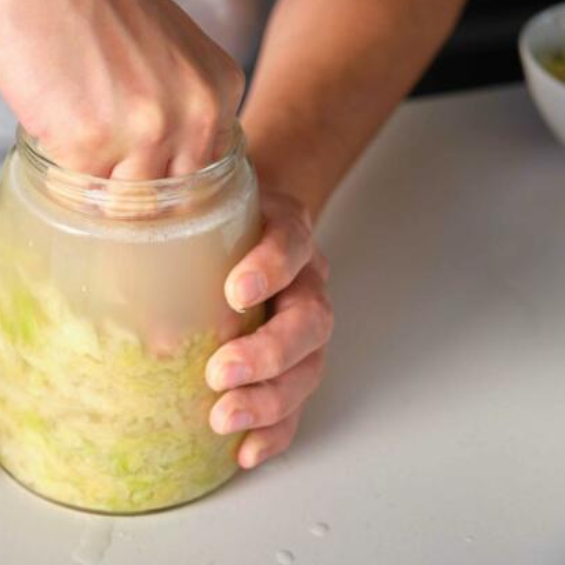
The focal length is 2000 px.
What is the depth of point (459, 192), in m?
1.076
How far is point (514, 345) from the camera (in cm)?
94.6
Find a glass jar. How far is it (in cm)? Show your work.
Position in the image: (112, 328)
Opposite edges: (95, 510), (128, 182)
Span in pixels = sqrt((128 - 95)**2 + (510 - 182)**2) = 330 px
Real span ~ 13.3 cm
Distance from the camera = focal length * real span / span in pixels = 2000 * 13.3 / 330 = 80.6 cm
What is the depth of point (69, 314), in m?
0.798
